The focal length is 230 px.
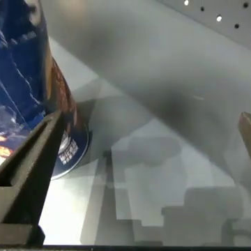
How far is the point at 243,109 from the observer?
0.227 m

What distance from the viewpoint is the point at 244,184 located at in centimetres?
18.1

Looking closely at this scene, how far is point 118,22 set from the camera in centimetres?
32.3

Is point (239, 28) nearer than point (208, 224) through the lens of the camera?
No

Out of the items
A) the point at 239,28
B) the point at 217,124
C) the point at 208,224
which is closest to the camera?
the point at 208,224

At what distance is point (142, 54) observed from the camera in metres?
0.279

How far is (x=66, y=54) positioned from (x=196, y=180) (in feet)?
0.689

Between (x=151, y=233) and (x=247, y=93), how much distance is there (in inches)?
6.92

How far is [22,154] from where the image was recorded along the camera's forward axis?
8.9cm

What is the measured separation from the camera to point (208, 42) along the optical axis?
0.288 m

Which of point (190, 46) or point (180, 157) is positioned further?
point (190, 46)

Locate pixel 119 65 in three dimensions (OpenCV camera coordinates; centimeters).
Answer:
(-0.6, -7.0, 26.8)

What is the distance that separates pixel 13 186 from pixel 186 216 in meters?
0.132

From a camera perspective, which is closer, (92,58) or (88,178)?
(88,178)

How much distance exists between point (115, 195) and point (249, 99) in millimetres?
170

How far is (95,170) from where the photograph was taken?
0.191 metres

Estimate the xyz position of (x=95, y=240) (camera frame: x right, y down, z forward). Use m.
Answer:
(-0.020, 0.080, 0.160)

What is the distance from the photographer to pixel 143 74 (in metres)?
0.258

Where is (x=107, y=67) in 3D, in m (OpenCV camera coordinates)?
(-0.021, -0.066, 0.265)

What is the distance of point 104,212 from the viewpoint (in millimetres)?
171

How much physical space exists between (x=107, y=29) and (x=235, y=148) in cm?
22.6

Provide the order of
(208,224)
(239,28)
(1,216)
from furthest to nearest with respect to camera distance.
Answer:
(239,28)
(208,224)
(1,216)

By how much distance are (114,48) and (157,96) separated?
95mm
